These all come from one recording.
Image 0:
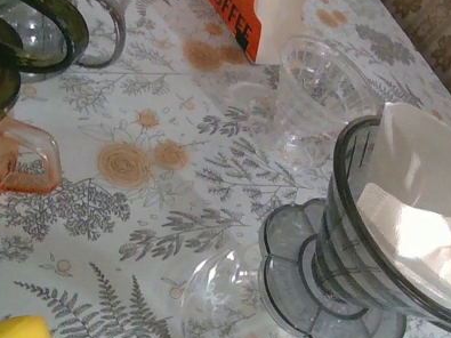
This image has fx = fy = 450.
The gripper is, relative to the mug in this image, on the right.
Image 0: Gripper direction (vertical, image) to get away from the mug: down.
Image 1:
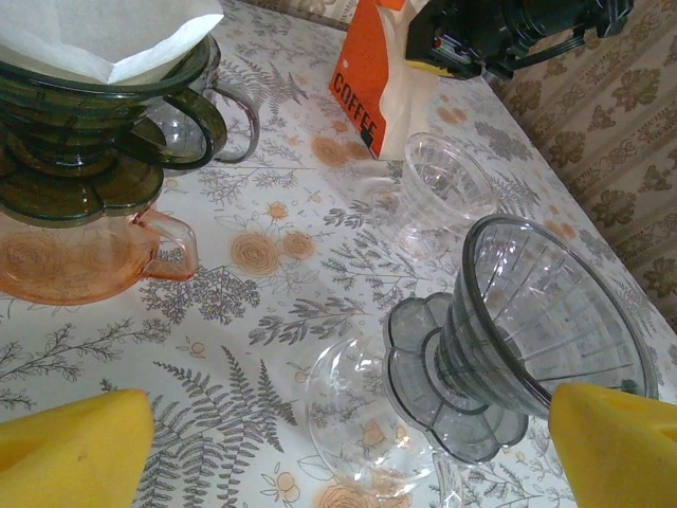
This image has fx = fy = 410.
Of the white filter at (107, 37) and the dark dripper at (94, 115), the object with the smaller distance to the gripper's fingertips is the dark dripper.
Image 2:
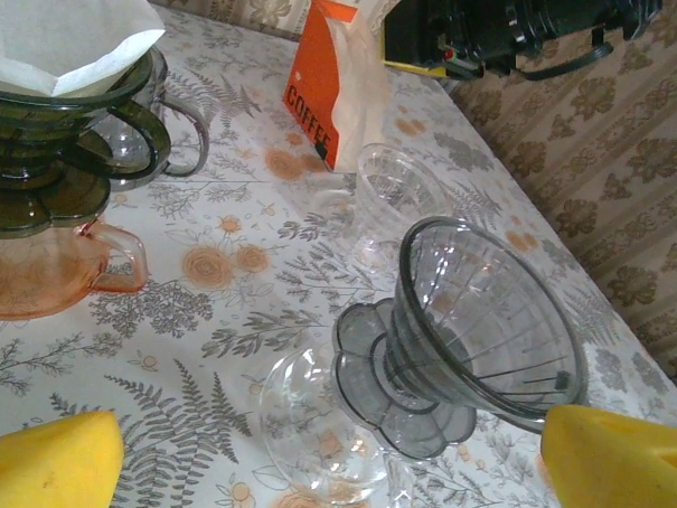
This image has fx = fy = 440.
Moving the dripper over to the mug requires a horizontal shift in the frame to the left.
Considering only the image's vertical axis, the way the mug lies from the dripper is up.
